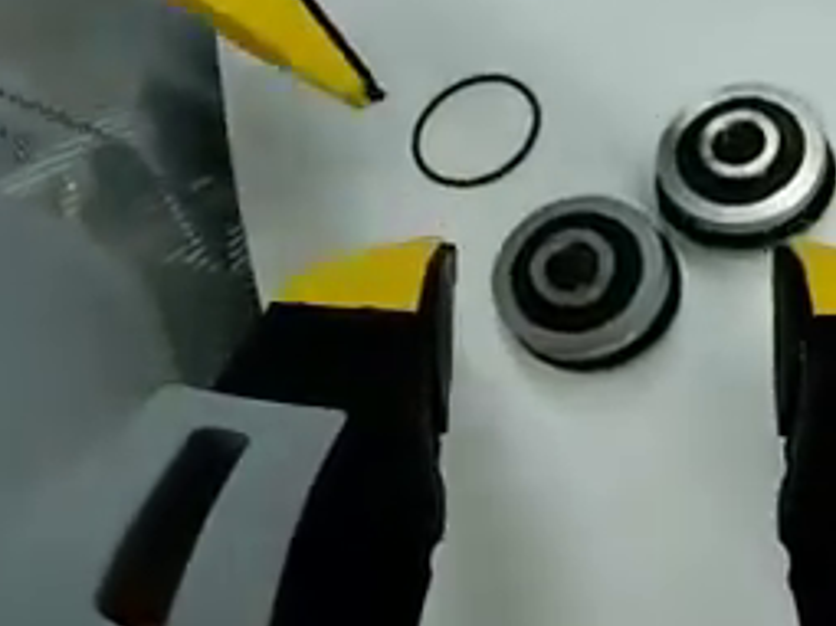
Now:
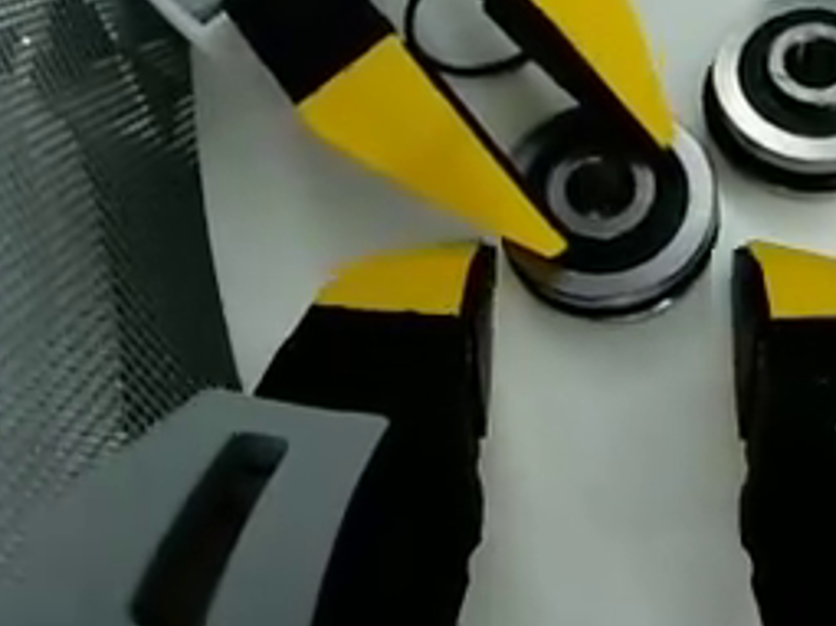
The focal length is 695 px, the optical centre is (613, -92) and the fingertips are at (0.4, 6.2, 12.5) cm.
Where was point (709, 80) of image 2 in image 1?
[657, 170]
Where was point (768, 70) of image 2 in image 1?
[700, 157]
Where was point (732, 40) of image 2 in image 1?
[672, 135]
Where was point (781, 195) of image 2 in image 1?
[724, 255]
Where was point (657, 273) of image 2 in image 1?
[630, 327]
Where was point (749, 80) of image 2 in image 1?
[686, 167]
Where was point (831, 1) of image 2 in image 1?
[752, 88]
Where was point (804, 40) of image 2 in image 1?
[728, 127]
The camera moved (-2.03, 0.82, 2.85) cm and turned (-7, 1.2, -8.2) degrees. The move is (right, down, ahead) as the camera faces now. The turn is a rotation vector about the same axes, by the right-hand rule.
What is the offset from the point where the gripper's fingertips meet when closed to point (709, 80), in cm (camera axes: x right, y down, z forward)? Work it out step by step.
Same point in image 1: (657, 170)
Lens distortion: small
Corrected for the turn = (657, 170) rotated by (7, -1.2, 8.2) degrees = (611, 79)
Disparity in x = 611 - 709 = -98 px
Pixels from centre = 611 - 613 = -2 px
Depth = (focal length × move right - pixels from centre × move ahead) / disparity = (695 × (-2.03) - (-2) × 2.85) / (-98) = (-1410.85 - (-5.7)) / (-98) = -1405.15 / (-98) = 14.3 cm
Right of the camera = (x - centre x) × depth / focal length = (709 - 613) × 14.3 / 695 = 2.0 cm
Down from the camera = (y - centre y) × depth / focal length = (80 - (-92)) × 14.3 / 695 = 3.5 cm
Offset = (right, down, depth) - fingertips = (2.0, 3.5, 14.3) - (0.4, 6.2, 12.5) = (1.6, -2.7, 1.8) cm
Is that point where the fingertips would close? no
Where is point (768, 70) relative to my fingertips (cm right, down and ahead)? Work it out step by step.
Same point in image 1: (700, 157)
Lens distortion: small
Corrected for the turn = (700, 157) rotated by (7, -1.2, 8.2) degrees = (653, 73)
Disparity in x = 653 - 768 = -115 px
Pixels from centre = 653 - 613 = 40 px
Depth = (focal length × move right - pixels from centre × move ahead) / disparity = (695 × (-2.03) - 40 × 2.85) / (-115) = (-1410.85 - 114) / (-115) = -1524.85 / (-115) = 13.3 cm
Right of the camera ≈ 3.1 cm
Down from the camera ≈ 3.2 cm
Offset = (right, down, depth) - fingertips = (3.1, 3.2, 13.3) - (0.4, 6.2, 12.5) = (2.7, -3.0, 0.8) cm
Is that point where the fingertips would close? no
